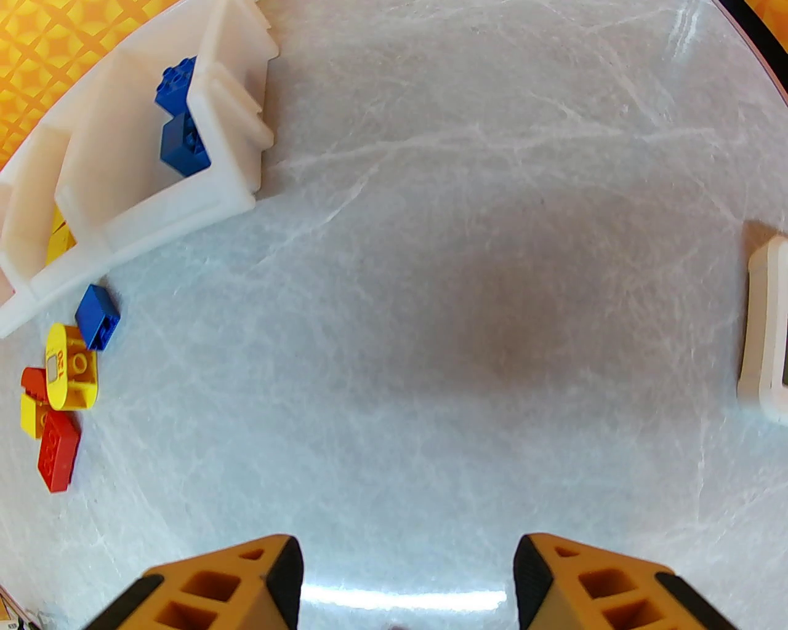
Robot self-check: advance 340 mm in gripper direction; still short of the blue brick at x=96, y=314?
no
Do I correct left or right to get aligned with the blue brick at x=96, y=314?
left
